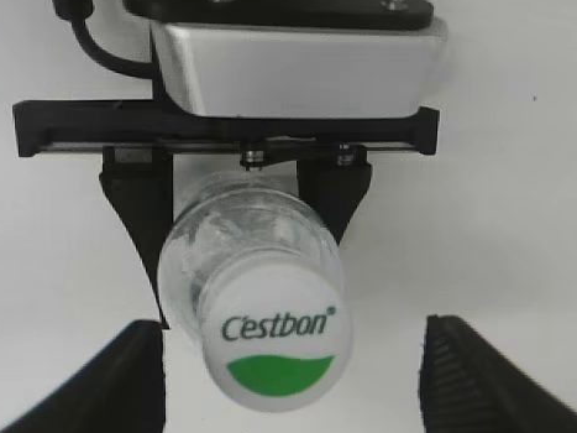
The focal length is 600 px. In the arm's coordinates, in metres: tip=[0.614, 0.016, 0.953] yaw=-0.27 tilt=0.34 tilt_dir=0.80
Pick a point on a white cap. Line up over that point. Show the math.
White cap: pixel (279, 340)
Where the gripper would land: (286, 345)
Error right in the image ≈ -0.001 m
Error up in the image ≈ 0.002 m
Image right, in the arm's axes = (cos(yaw), sin(yaw)) = (cos(-0.27), sin(-0.27)) = (0.964, -0.267)
Image up, in the arm's axes = (-sin(yaw), cos(yaw)) = (0.267, 0.964)
Move = error right × image right + error up × image up = -0.001 × (0.964, -0.267) + 0.002 × (0.267, 0.964) = (0.000, 0.002) m
Goal = tip + move = (0.614, 0.016) + (0.000, 0.002) = (0.614, 0.018) m
Distance to move = √(0.000² + 0.002²) = 0.002 m
Lined up before the move (within 0.02 m)? 0.002 < 0.02, so yes
